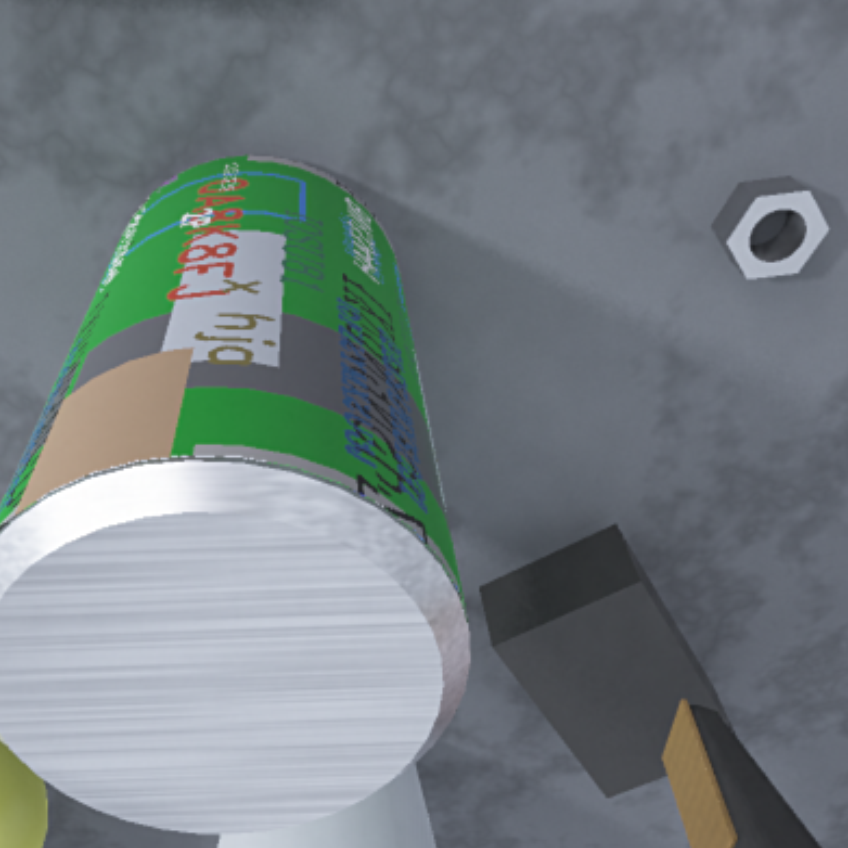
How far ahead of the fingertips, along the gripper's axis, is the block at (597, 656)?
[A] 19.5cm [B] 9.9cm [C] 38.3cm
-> [B]
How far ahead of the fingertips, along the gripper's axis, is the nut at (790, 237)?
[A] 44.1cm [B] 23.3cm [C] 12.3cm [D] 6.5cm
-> [C]
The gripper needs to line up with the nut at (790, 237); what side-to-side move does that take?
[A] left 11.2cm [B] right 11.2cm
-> [B]
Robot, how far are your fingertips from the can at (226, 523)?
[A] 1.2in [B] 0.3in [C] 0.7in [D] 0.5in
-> [A]
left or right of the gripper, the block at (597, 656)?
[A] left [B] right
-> [B]
